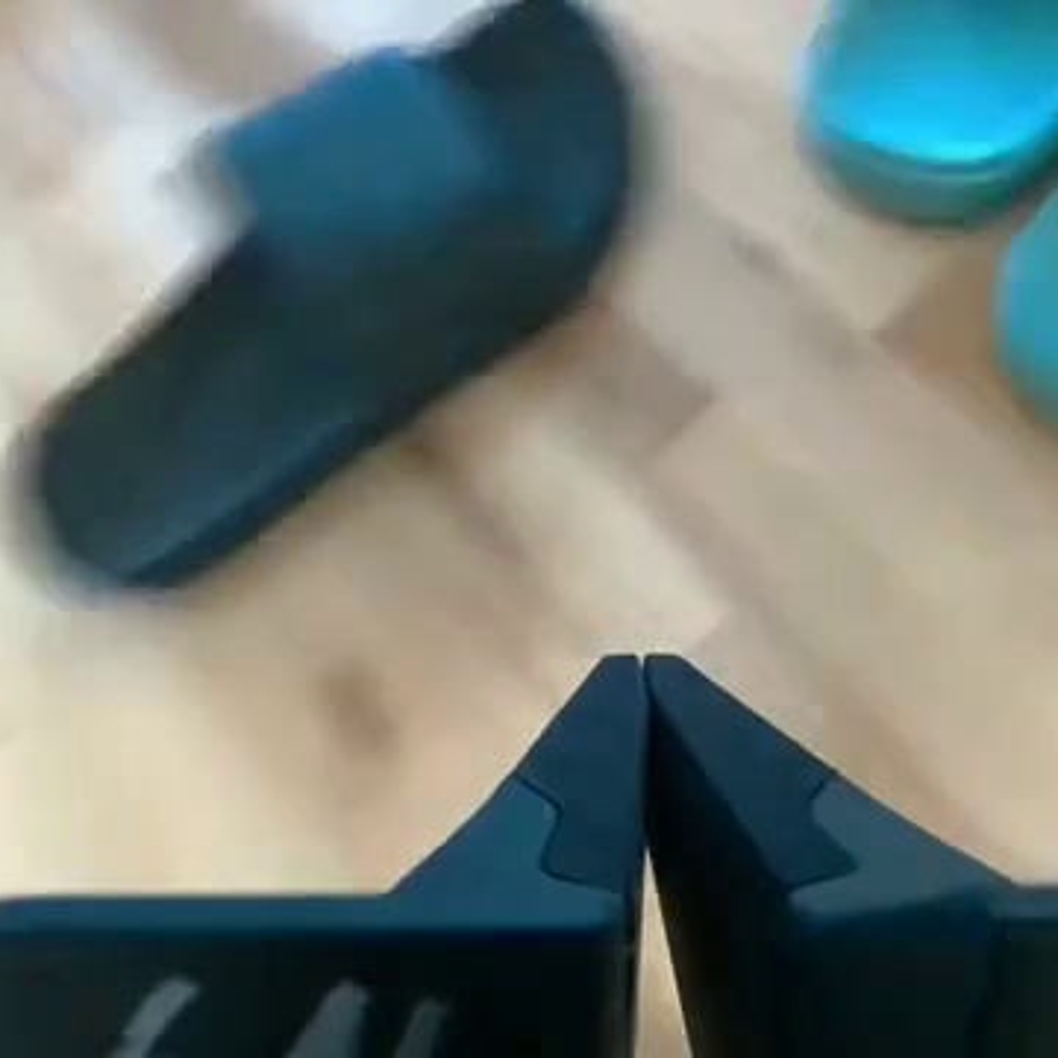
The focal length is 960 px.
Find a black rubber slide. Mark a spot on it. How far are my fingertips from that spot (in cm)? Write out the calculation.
Where the fingertips would meet: at (651, 696), depth ≈ 10.9 cm
Black rubber slide: at (433, 174), depth ≈ 27.8 cm
Forward = object depth − fingertip depth = 27.8 − 10.9 = 16.9 cm
Right of the fingertips ≈ -4.7 cm
Down from the fingertips ≈ -12.3 cm
Distance = √(forward² + right² + down²) = √(16.9² + (-4.7)² + (-12.3)²) = 21.4 cm
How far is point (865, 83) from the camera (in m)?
0.267
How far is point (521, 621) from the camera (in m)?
0.293
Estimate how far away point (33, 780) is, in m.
0.334
